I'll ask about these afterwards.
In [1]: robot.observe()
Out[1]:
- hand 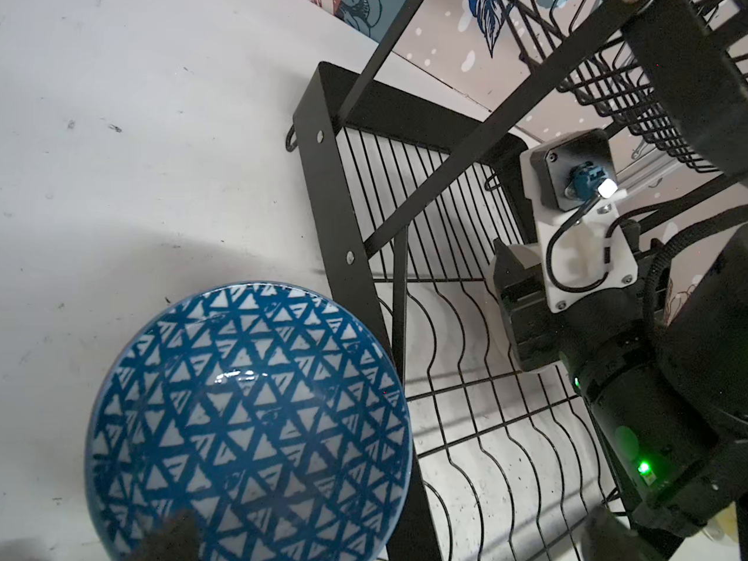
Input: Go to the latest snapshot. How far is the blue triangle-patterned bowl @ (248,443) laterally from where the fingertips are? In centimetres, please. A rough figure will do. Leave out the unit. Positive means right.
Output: -7
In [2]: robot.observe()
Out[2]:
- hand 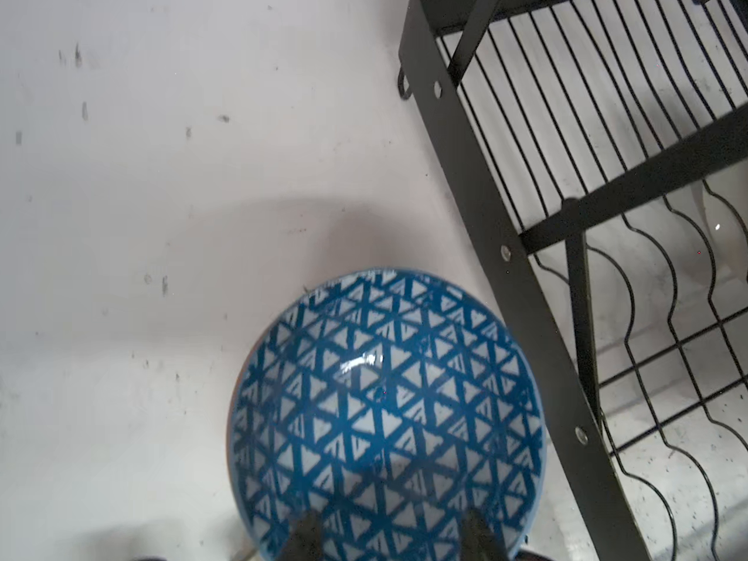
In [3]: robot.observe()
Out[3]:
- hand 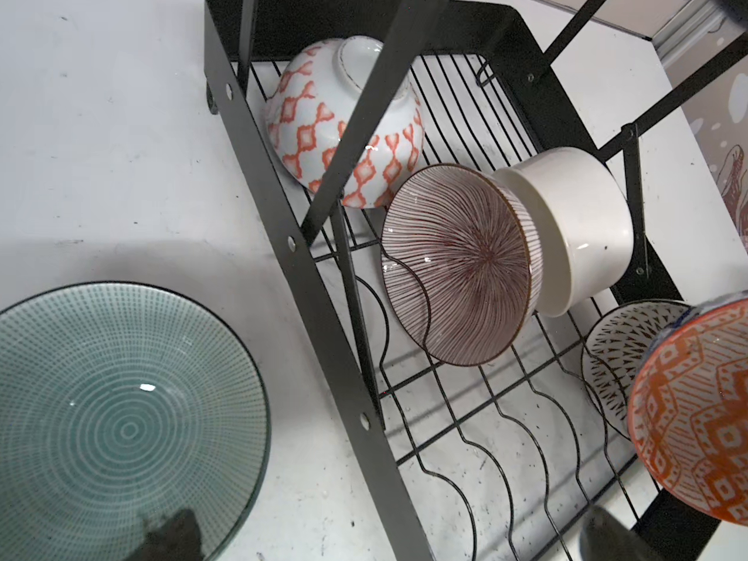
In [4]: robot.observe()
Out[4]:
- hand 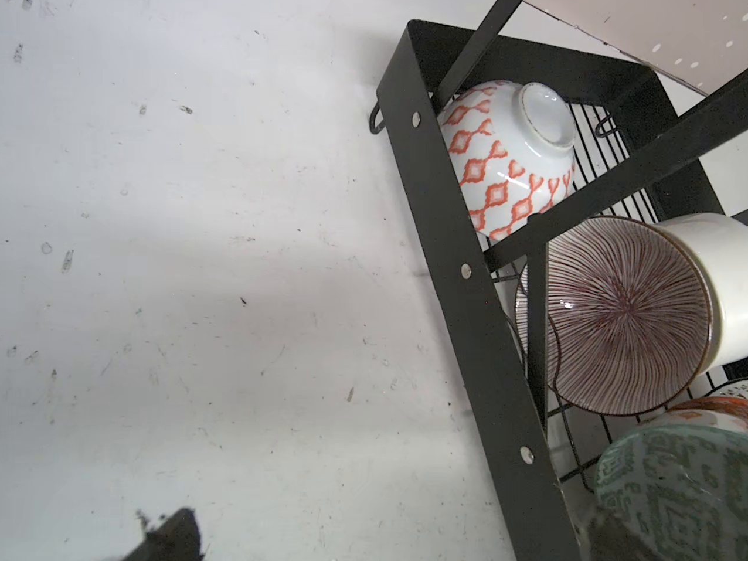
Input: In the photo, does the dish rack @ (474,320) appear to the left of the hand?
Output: no
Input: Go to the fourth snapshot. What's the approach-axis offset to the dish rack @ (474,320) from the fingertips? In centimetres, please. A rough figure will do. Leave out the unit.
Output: 12
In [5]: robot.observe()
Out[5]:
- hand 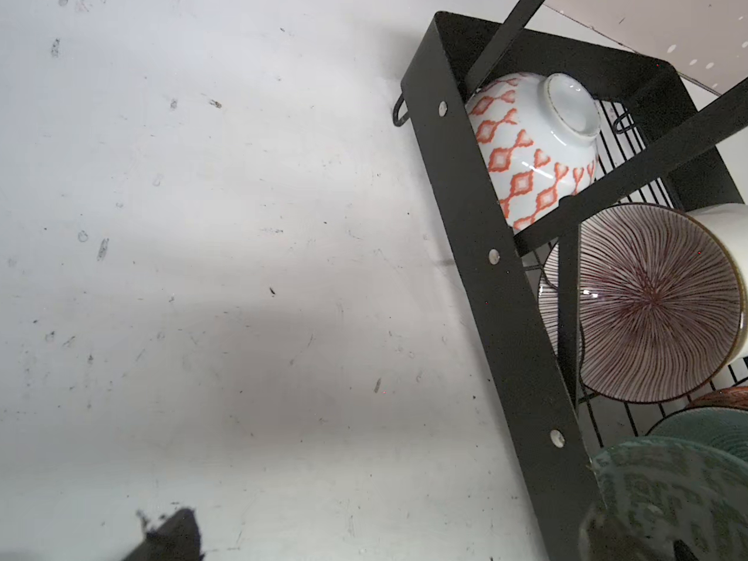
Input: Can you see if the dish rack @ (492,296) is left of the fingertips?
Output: no
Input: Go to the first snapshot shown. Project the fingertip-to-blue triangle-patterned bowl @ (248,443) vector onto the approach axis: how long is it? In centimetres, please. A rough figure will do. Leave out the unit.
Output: 8
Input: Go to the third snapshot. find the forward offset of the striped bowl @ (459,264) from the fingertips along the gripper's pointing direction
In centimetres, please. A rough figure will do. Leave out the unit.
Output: 20
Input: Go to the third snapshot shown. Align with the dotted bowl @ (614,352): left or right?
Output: right
